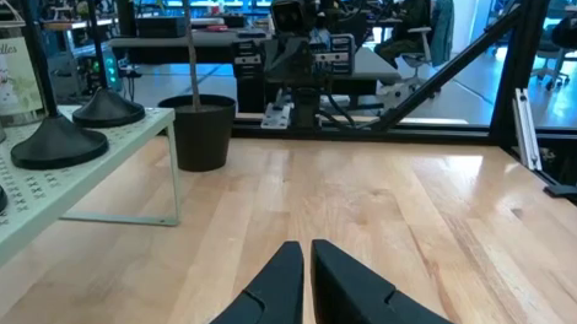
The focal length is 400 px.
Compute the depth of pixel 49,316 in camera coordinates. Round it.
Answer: About 32 cm.
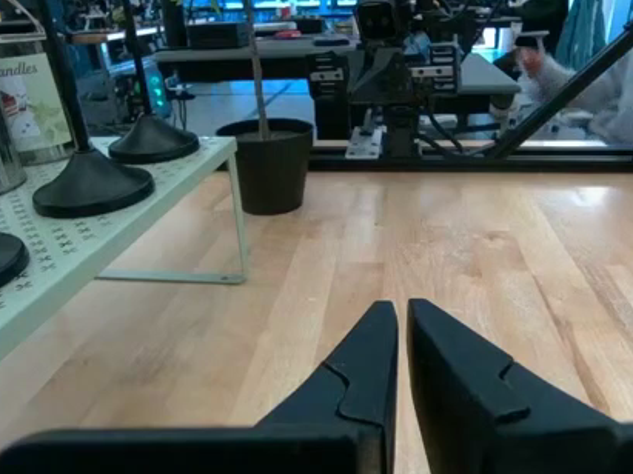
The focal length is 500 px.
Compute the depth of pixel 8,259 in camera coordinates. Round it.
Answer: About 23 cm.
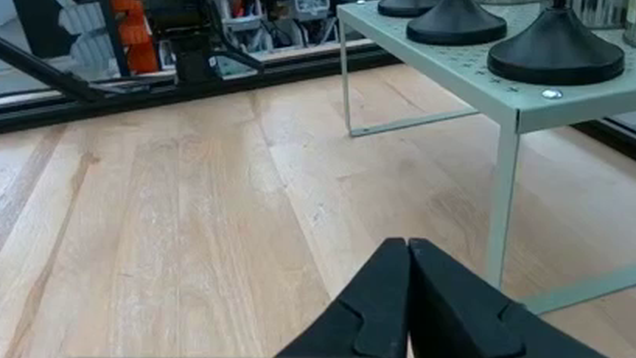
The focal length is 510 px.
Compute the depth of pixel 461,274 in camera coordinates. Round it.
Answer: About 8 cm.
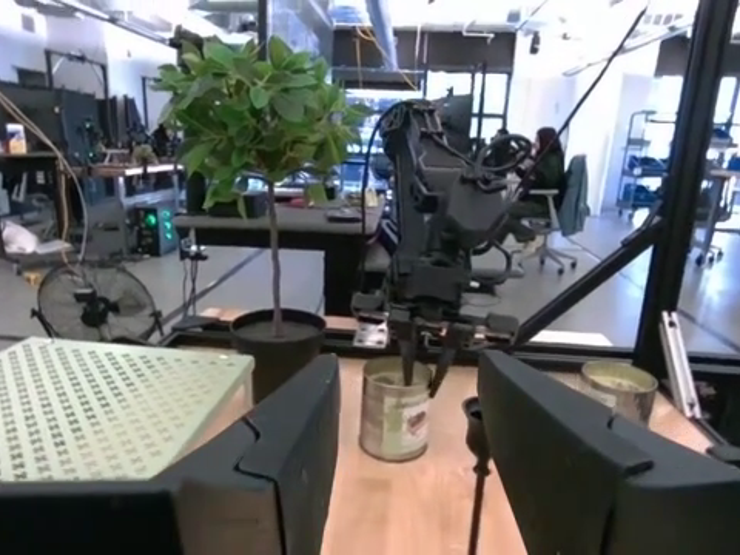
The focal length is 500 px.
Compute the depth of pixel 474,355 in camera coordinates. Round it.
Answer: About 78 cm.
